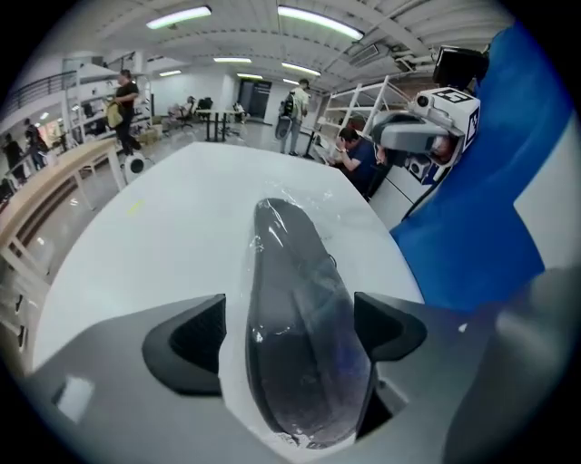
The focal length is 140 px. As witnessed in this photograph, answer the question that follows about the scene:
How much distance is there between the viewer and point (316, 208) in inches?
11.62

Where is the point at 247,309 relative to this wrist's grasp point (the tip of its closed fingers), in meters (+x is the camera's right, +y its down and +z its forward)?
(-0.051, 0.030, 0.018)

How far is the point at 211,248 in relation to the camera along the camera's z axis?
0.166 metres

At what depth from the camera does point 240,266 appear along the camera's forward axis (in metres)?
0.161

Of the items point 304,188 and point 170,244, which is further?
point 304,188

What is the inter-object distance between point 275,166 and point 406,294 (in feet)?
1.539

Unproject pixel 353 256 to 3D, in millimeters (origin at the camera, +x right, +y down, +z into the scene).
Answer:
(113, 46, 222)

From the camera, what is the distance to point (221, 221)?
0.668ft

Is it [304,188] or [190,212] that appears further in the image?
[304,188]

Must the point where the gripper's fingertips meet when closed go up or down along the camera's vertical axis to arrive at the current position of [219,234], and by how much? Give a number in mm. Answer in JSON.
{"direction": "up", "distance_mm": 46}

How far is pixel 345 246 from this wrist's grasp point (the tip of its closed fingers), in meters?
0.156

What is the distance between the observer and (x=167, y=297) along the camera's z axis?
0.109 m

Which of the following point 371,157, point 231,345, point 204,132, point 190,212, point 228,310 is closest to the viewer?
point 231,345

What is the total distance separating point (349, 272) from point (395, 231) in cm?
21.0

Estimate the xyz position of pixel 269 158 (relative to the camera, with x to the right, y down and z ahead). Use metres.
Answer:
(-0.069, -0.259, 0.460)

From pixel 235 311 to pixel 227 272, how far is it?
0.154 ft

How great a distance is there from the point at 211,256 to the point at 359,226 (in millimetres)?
296

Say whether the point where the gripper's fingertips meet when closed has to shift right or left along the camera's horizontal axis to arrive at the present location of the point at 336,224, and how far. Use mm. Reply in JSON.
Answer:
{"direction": "right", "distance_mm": 91}

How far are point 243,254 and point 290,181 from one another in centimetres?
25.4

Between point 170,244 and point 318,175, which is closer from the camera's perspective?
point 170,244

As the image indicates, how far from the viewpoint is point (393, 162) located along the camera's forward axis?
180mm

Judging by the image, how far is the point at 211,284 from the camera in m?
0.136

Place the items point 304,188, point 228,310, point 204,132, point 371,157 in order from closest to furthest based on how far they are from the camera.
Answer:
point 228,310 → point 304,188 → point 371,157 → point 204,132

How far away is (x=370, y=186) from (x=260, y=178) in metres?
1.510

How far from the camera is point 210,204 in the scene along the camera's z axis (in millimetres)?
224

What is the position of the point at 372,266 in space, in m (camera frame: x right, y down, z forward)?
(0.148, 0.066, 0.215)

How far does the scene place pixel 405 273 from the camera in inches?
8.85
